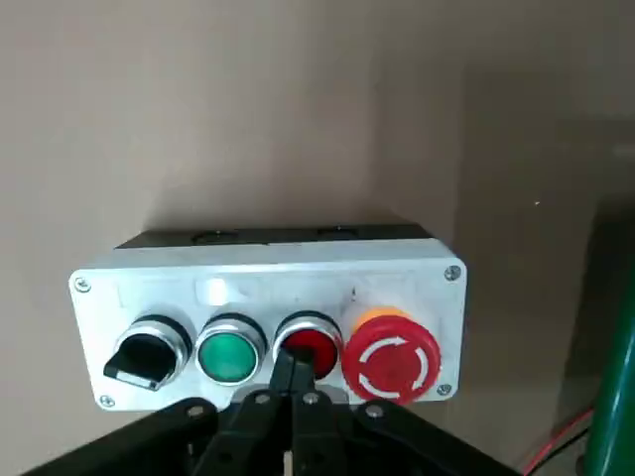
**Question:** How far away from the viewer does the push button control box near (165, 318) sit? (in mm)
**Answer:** 164 mm

